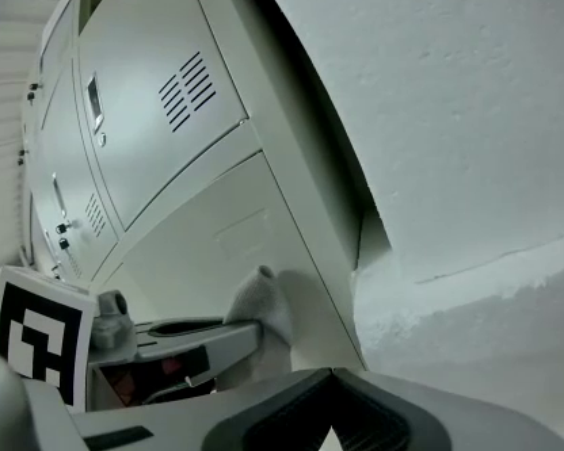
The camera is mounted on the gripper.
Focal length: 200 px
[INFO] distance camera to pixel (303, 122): 20 cm
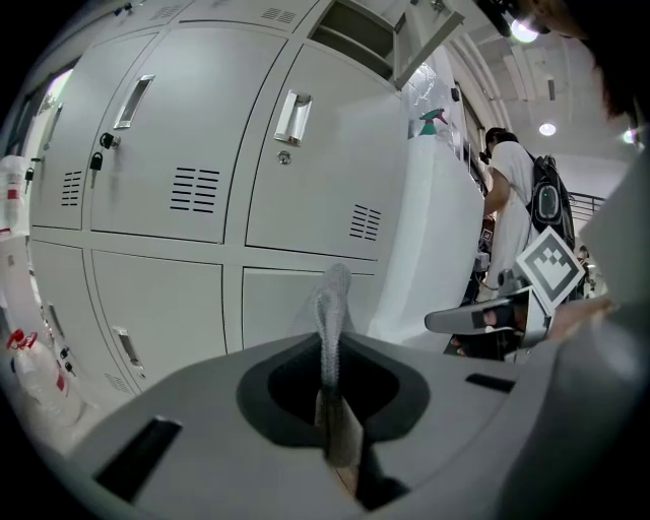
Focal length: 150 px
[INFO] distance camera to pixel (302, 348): 8 cm
